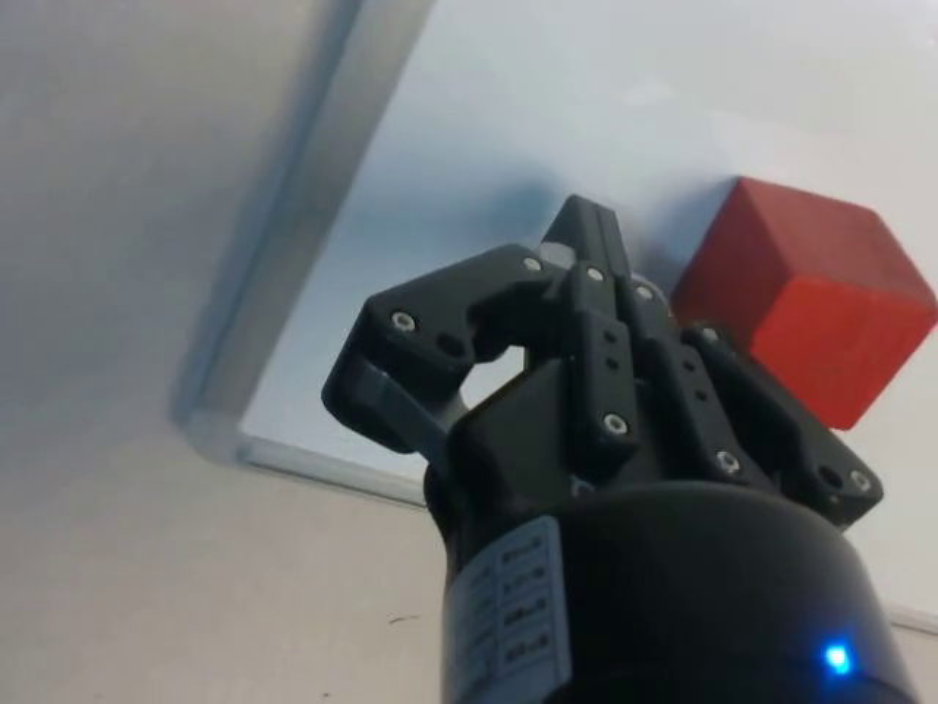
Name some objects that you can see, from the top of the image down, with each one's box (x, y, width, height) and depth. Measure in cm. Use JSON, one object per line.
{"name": "white board", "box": [242, 0, 696, 613], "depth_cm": 24.8}
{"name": "red cube", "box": [671, 177, 267, 253], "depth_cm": 23.0}

